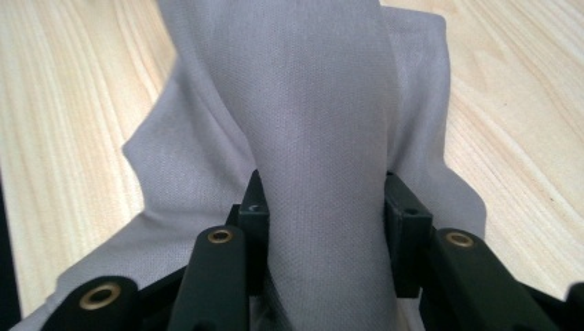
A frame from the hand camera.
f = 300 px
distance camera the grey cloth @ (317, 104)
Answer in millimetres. 84 mm.
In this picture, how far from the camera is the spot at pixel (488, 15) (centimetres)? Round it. 17 cm, roughly.
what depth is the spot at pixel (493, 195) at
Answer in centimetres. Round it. Depth: 13 cm.
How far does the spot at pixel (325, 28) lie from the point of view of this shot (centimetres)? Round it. 9 cm from the camera.
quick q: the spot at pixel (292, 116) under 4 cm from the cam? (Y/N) N
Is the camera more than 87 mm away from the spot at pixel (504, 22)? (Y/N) Y
